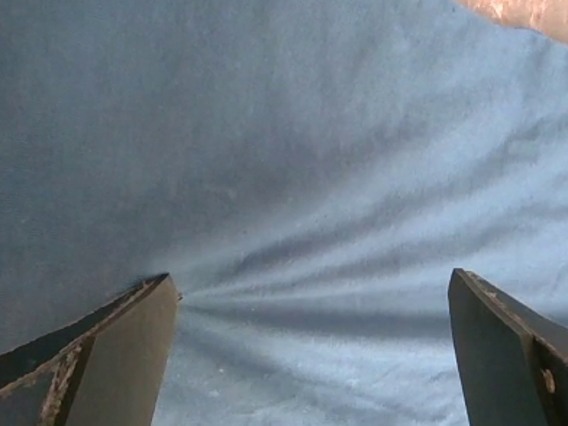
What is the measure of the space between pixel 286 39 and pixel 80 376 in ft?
0.323

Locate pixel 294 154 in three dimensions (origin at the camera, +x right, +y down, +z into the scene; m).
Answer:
(0.003, -0.017, 0.161)

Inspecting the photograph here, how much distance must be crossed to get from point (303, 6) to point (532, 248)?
144mm

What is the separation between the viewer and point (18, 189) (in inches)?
5.09

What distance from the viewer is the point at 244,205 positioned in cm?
15.7

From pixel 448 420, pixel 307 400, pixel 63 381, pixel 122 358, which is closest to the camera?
pixel 63 381

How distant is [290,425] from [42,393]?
120mm

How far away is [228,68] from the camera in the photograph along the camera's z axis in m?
0.146

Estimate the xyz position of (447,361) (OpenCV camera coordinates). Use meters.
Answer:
(0.064, 0.058, 0.219)

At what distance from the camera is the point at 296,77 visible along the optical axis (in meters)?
0.156

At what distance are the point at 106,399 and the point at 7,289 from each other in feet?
0.146

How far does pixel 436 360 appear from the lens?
0.709 ft

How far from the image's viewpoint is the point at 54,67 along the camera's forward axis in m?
0.126

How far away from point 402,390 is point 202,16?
0.149 m

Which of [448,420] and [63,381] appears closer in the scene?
[63,381]

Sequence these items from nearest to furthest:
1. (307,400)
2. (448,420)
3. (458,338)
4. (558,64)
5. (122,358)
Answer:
(122,358)
(458,338)
(307,400)
(558,64)
(448,420)

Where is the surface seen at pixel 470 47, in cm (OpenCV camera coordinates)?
(6.2, -5.5, 18.5)

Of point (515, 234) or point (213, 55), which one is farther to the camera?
point (515, 234)

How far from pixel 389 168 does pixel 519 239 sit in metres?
0.080

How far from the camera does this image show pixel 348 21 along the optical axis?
0.160 m

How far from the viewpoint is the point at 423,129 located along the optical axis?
18.3 centimetres

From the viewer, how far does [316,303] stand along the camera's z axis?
0.590 ft
